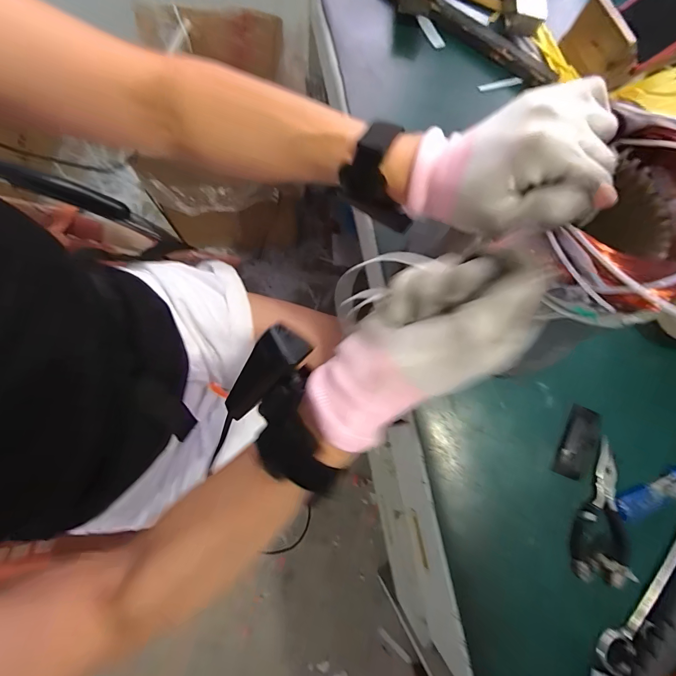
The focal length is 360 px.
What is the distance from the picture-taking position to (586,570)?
326 millimetres

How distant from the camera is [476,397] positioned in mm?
374

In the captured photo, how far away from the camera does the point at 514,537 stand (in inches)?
13.38

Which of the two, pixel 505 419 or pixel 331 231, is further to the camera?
pixel 331 231

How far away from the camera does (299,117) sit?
0.867ft

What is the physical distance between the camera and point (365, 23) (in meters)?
0.465

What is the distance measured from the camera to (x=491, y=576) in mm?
329

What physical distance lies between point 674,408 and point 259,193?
76.8 cm

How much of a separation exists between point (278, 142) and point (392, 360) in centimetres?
19.5

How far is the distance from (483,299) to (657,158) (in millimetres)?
198

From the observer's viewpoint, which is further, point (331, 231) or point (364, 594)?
point (331, 231)

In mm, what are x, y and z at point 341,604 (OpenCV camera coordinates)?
(9, 703, 961)

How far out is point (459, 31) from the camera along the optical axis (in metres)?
0.456

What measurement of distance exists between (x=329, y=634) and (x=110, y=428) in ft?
2.873

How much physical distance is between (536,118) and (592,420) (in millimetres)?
300

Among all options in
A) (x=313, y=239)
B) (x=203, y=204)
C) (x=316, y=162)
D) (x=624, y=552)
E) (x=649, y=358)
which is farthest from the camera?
(x=313, y=239)

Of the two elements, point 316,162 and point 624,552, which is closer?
point 316,162

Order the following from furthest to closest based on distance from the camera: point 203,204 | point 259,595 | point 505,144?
1. point 259,595
2. point 203,204
3. point 505,144

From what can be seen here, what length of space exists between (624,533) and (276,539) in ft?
2.566

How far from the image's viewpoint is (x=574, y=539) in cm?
33.7

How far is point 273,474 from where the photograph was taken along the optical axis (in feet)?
0.691

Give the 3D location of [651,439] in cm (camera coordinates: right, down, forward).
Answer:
(32.4, 10.5, 37.8)

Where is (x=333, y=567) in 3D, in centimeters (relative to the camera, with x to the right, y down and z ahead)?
(-1.2, 64.8, 102.9)
